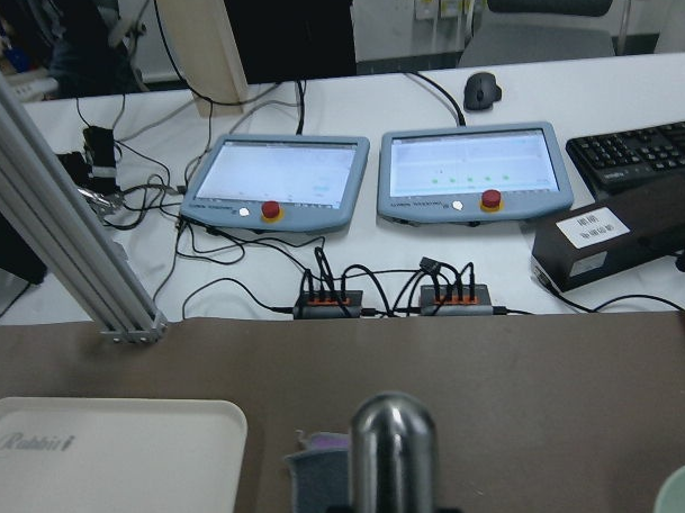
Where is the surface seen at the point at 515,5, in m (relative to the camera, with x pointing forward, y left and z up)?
(1.759, -0.591, 0.858)

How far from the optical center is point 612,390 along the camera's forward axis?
0.512 metres

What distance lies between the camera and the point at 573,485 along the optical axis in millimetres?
460

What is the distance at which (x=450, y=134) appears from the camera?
91.6cm

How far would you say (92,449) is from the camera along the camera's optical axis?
537mm

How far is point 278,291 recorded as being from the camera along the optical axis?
2.530 ft

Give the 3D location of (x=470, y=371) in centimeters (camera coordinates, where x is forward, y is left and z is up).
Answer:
(54.4, -13.4, -12.1)

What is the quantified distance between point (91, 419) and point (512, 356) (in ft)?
1.486

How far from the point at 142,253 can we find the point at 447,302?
19.86 inches

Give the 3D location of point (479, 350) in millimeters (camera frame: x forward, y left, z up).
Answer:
(559, -148, -101)

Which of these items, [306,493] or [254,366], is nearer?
[306,493]

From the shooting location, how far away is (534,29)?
1.822 metres

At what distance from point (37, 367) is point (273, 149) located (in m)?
0.523

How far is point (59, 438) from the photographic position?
54.9 centimetres

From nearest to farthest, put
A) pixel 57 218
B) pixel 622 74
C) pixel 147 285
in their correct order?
pixel 57 218
pixel 147 285
pixel 622 74

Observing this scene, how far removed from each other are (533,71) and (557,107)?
0.435ft

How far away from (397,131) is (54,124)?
2.488ft

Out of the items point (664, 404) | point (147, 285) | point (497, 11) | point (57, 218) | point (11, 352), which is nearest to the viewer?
point (57, 218)

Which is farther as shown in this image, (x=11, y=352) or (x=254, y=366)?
(x=11, y=352)

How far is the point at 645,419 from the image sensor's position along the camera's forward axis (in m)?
0.490

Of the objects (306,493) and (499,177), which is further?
(499,177)

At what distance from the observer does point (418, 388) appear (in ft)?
1.766

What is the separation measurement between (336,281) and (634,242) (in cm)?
40.6
